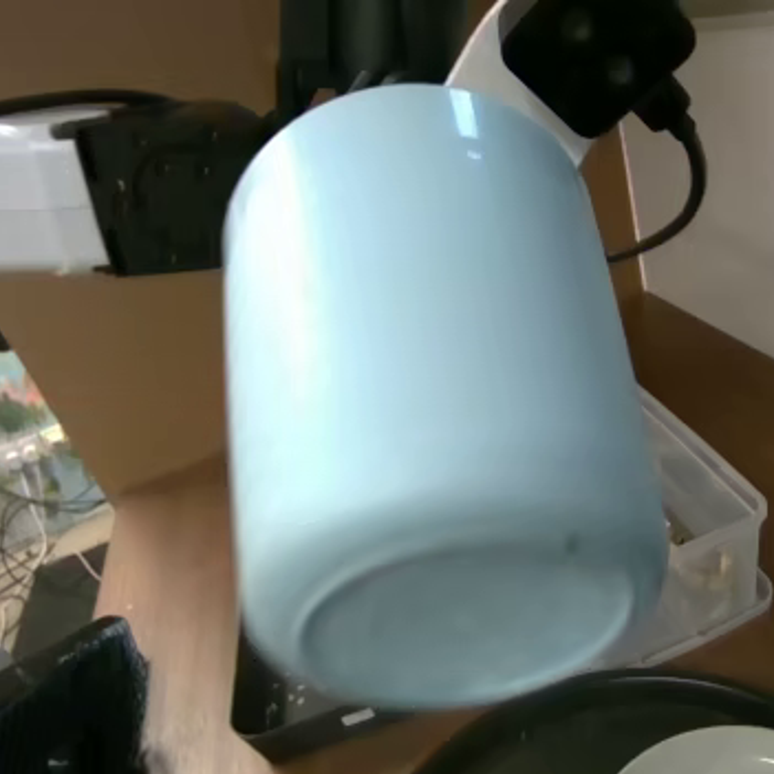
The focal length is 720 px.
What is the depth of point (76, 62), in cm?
73.0
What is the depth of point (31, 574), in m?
2.194
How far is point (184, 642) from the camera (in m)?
0.670
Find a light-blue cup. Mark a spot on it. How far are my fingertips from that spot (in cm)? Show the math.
Where the fingertips would meet: at (477, 657), depth ≈ 9.5 cm
Light-blue cup: at (453, 528), depth ≈ 8.2 cm
Forward = object depth − fingertip depth = 8.2 − 9.5 = -1.3 cm
Right of the fingertips ≈ -0.3 cm
Down from the fingertips ≈ -2.0 cm
Distance = √(forward² + right² + down²) = √((-1.3)² + (-0.3)² + (-2.0)²) = 2.4 cm
